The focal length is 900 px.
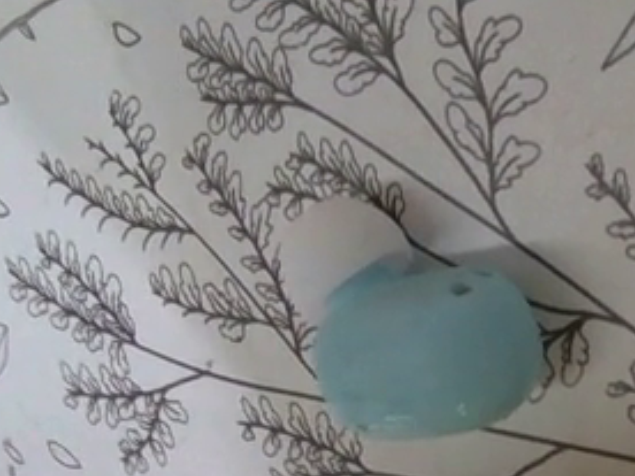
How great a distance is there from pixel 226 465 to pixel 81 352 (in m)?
0.028

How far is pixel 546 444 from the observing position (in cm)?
8.3

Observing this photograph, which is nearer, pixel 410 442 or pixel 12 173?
pixel 410 442

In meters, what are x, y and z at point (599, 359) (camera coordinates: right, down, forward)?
(0.025, 0.011, 0.078)

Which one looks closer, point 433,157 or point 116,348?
point 433,157

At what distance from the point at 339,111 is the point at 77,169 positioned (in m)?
0.042

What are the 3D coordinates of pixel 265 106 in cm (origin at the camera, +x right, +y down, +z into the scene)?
(-0.5, -1.3, 9.7)

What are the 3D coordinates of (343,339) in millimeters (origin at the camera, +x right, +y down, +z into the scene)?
(2, 9, 82)

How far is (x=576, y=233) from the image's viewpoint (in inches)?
3.03

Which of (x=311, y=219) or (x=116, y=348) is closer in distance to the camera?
(x=311, y=219)

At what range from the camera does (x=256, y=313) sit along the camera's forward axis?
10.5cm

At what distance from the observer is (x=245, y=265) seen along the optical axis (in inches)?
4.11

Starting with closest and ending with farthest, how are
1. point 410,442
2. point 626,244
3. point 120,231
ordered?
point 626,244
point 410,442
point 120,231

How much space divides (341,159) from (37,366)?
0.067 meters

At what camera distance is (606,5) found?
2.80 inches

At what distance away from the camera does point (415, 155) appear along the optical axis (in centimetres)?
8.6

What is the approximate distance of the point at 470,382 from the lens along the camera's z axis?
0.242 feet

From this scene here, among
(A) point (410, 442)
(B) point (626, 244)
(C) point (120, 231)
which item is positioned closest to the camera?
(B) point (626, 244)

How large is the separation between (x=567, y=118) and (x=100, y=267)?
6.8 cm

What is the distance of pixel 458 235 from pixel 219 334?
3.7cm

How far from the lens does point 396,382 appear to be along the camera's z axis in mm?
77

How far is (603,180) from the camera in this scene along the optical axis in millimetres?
74

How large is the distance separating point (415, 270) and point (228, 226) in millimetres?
25
